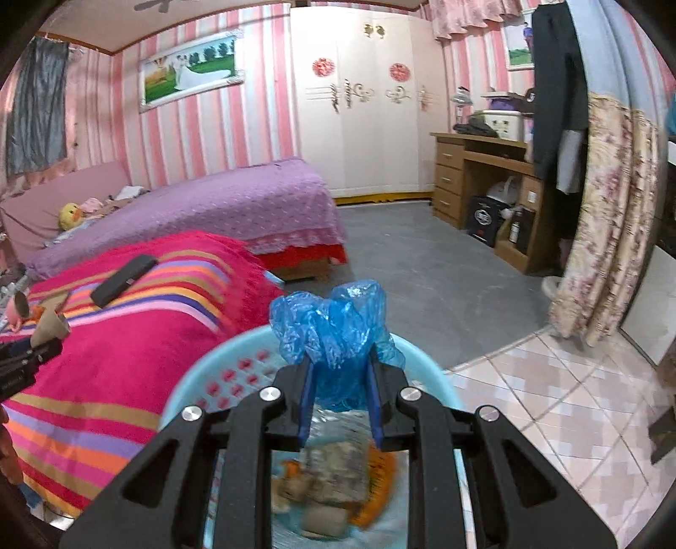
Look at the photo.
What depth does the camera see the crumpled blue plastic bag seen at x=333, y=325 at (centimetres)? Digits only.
10.6
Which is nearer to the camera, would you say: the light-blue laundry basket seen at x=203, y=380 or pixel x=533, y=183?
light-blue laundry basket seen at x=203, y=380
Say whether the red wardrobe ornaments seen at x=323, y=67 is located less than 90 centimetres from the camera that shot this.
no
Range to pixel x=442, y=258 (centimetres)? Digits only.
146.0
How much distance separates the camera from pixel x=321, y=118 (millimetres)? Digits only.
2065
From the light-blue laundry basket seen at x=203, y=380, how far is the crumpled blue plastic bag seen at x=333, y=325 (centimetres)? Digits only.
18.8
